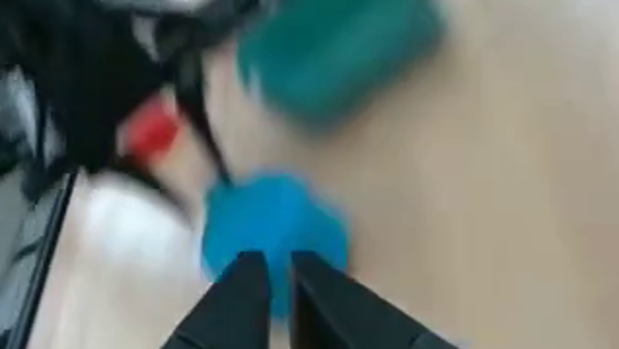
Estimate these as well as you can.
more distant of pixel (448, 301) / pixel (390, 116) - pixel (390, 116)
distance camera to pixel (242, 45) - 52 centimetres
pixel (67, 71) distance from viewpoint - 35 centimetres
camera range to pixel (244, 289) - 9 centimetres
